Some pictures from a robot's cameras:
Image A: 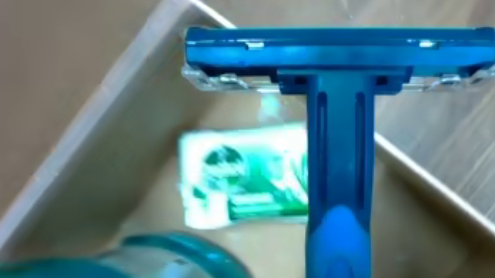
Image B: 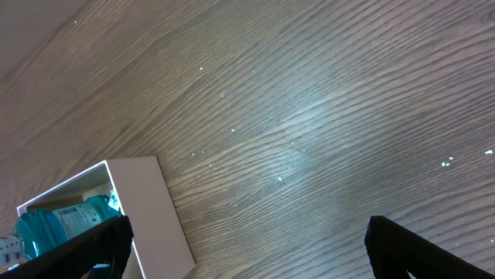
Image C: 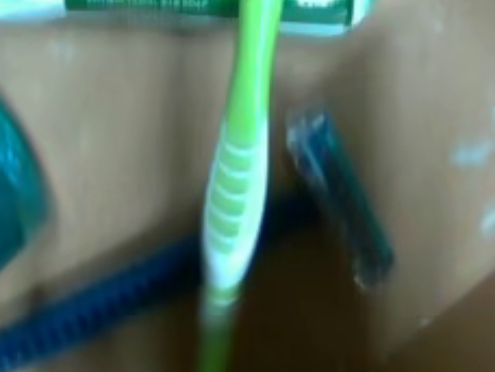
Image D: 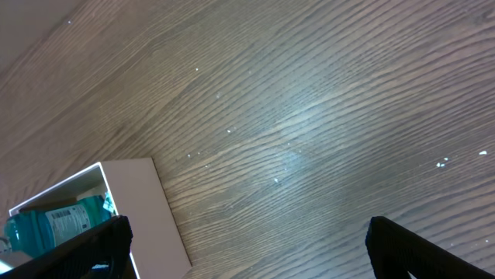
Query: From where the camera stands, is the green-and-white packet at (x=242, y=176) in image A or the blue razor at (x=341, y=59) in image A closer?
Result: The blue razor
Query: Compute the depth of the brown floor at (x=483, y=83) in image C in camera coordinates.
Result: About 0.180 m
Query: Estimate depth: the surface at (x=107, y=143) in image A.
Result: About 0.234 m
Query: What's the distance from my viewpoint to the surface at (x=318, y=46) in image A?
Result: About 0.077 m
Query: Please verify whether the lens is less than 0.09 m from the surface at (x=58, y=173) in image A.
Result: No
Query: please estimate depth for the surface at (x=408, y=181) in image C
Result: About 0.186 m
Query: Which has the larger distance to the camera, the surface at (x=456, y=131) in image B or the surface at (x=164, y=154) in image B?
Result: The surface at (x=164, y=154) in image B
